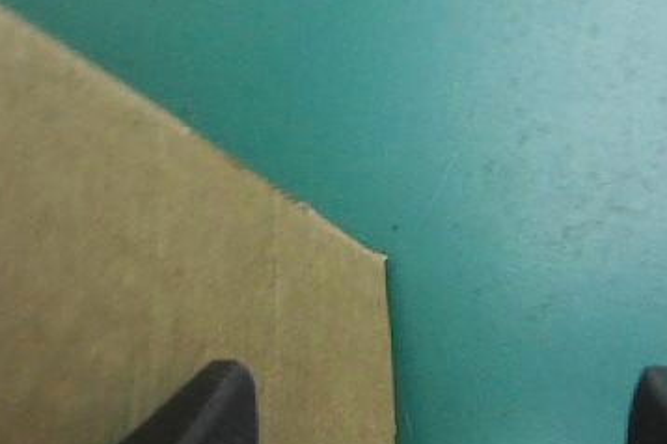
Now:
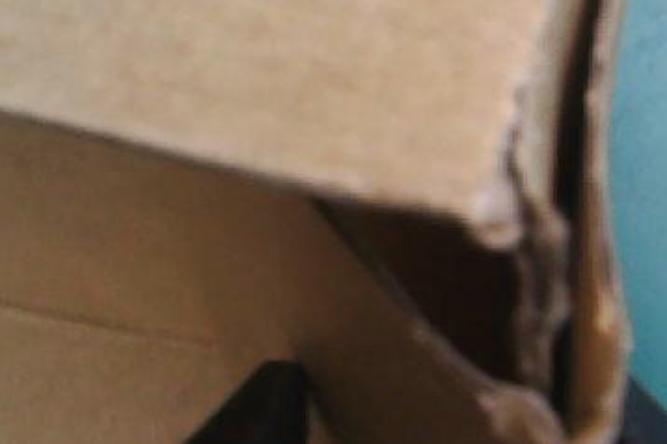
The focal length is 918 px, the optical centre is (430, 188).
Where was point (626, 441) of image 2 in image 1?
on the gripper
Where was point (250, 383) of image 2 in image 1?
on the gripper
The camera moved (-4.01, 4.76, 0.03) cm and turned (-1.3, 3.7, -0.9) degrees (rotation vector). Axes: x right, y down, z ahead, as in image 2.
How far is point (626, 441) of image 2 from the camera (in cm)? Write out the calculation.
In image 1: it moves with the camera, so can't triangulate
Depth by eye ≈ 10.0 cm
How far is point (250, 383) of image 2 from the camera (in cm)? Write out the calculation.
In image 1: it moves with the camera, so can't triangulate
Depth by eye ≈ 11.0 cm
